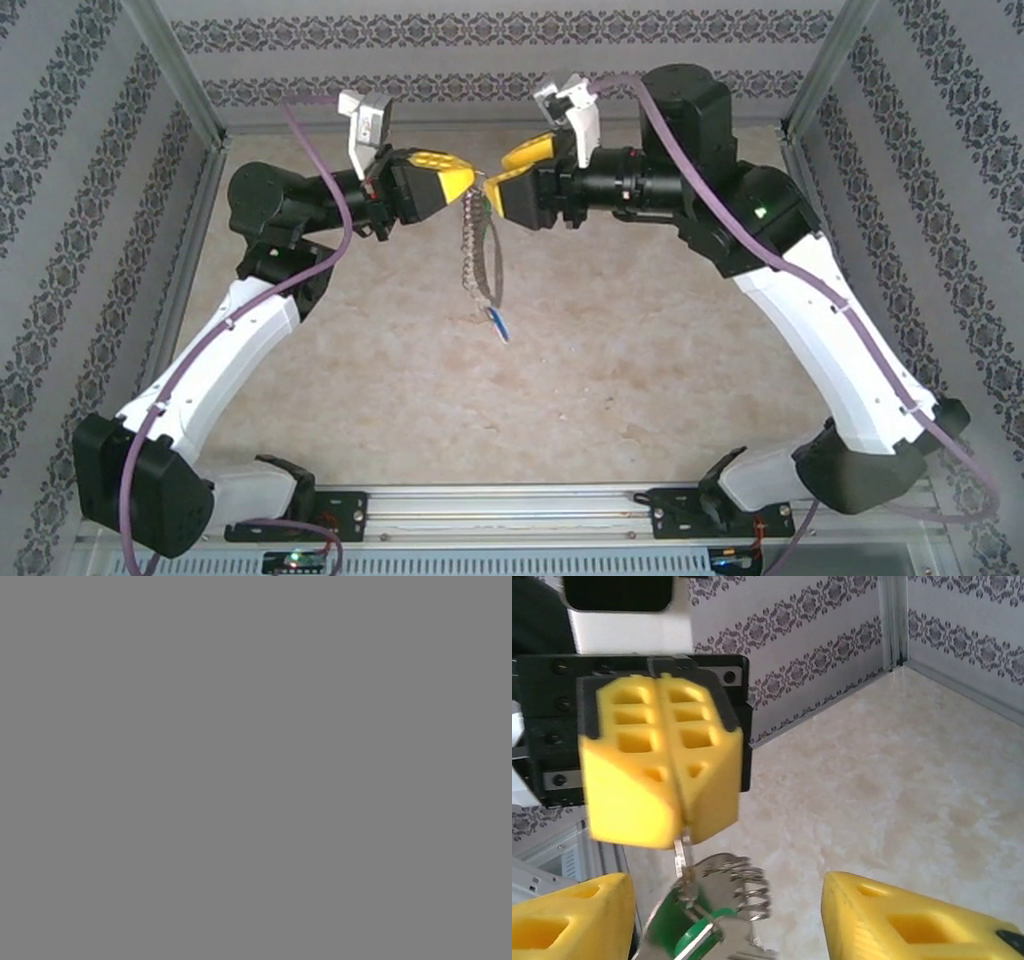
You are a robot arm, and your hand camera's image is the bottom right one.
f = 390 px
The light green plastic tag at (695,933) - up or down from the tool axis in the wrist image?
Options: up | down
down
how far left-right is the light green plastic tag at (695,933) relative to the hand
Answer in cm.
0.9 centimetres to the left.
